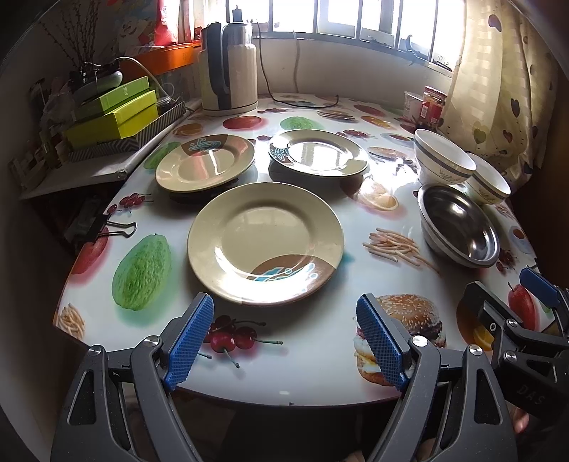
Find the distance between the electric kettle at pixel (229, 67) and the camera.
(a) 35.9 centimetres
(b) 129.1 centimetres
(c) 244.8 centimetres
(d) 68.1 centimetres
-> a
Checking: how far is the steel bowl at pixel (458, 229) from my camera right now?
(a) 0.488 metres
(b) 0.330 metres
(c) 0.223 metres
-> c
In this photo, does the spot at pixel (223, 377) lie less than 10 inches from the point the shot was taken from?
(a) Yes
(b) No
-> a
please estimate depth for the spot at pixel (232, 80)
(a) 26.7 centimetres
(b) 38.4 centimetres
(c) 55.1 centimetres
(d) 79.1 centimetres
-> b
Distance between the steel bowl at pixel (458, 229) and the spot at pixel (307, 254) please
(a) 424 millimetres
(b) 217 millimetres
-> b
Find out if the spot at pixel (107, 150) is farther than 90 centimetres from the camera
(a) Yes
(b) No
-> b
